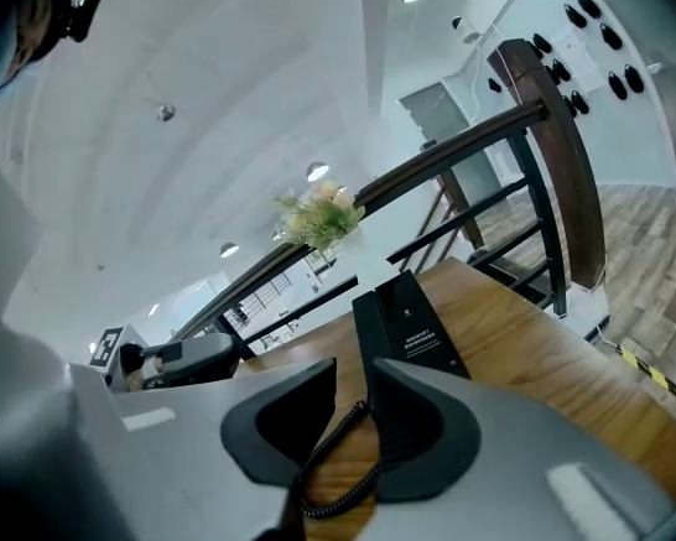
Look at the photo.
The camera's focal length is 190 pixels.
I need to know which is nearer the camera, point (225, 168) or point (495, 133). -> Point (495, 133)
I need to know which is nearer the camera, point (438, 363) or point (431, 274). -> Point (438, 363)
I need to know which is nearer the camera, point (482, 298) or point (516, 206). -> Point (482, 298)
Point (433, 199) is how far from the camera? -> ~206.1 cm
